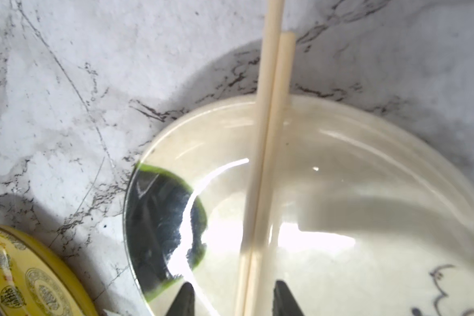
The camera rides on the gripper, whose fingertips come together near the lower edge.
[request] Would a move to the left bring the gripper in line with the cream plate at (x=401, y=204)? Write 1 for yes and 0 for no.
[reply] 0
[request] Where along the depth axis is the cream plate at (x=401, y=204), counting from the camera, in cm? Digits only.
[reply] 8.8
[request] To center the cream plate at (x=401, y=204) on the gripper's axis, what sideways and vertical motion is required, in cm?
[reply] 5.4 to the right, 3.2 up
